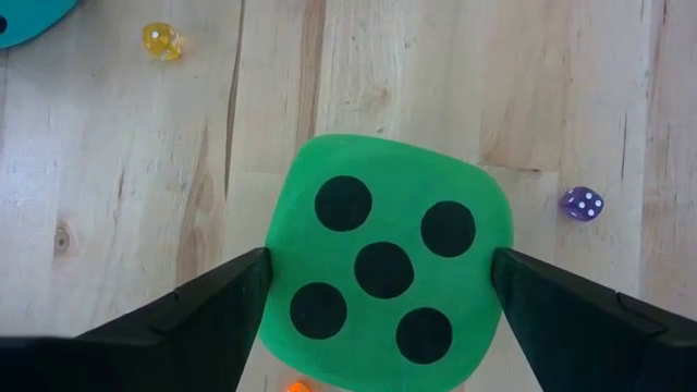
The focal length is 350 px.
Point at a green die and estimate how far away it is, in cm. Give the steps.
Location: (390, 223)
Edge pixels: (271, 249), (490, 284)
Apparent span = √((490 - 271)² + (284 - 249)²) = 222 px
True span ≈ 6.7 cm
Distance = focal length × true span / apparent span = 350 × 6.7 / 222 = 10.6 cm
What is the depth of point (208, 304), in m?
0.070
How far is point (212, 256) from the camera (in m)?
0.183
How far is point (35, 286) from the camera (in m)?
0.182
